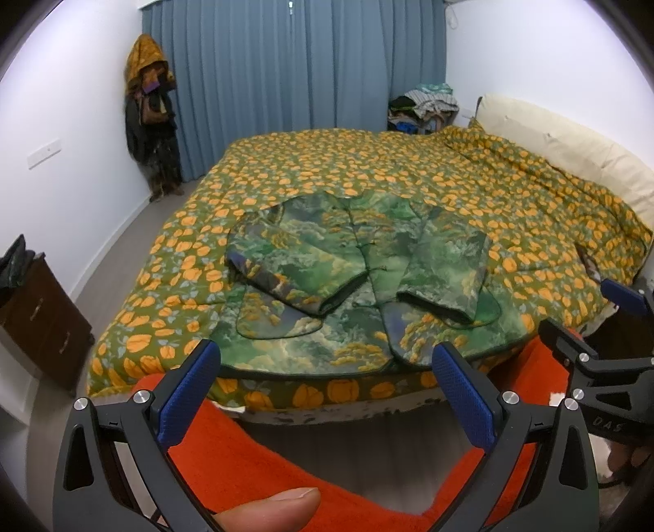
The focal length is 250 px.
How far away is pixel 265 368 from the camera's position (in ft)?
0.98

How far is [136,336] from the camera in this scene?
0.34 metres

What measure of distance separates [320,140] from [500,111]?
1.35 meters

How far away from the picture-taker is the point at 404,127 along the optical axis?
207.5 centimetres

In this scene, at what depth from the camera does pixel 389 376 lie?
322 mm

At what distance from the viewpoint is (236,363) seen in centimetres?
30.3

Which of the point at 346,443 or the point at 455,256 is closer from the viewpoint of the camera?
the point at 455,256

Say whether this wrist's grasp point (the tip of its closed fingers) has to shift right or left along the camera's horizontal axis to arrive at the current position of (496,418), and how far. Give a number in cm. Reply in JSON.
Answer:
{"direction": "right", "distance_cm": 5.9}

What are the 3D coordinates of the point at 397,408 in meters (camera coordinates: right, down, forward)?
(0.134, 0.251, 0.401)

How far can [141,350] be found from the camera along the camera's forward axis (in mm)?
313

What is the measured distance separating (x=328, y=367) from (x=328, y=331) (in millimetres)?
60

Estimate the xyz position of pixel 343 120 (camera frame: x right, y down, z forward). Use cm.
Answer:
(18.2, -142.8, 205.7)

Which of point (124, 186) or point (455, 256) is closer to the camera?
point (455, 256)

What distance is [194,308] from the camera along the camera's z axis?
17.31 inches

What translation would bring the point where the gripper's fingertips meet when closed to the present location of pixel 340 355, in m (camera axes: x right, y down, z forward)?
(0.021, 0.076, 0.188)

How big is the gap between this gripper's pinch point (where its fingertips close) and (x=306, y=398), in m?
0.23

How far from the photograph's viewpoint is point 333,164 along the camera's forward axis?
3.418 ft

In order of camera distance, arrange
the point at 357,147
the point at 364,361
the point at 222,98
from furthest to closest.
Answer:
the point at 222,98, the point at 357,147, the point at 364,361

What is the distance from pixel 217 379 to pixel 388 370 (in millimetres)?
239

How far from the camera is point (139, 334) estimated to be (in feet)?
1.12

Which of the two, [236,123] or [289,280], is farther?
[236,123]

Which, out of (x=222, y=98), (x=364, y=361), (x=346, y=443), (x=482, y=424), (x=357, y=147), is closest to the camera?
(x=482, y=424)

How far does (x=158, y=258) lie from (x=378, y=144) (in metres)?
1.32

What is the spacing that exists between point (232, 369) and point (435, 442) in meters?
0.68

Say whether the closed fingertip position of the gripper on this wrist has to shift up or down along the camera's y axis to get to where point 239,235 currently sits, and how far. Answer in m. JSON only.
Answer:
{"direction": "up", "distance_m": 0.113}

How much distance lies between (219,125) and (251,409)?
257.4 cm

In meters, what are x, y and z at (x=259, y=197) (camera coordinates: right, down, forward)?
(-0.216, -0.245, 0.786)
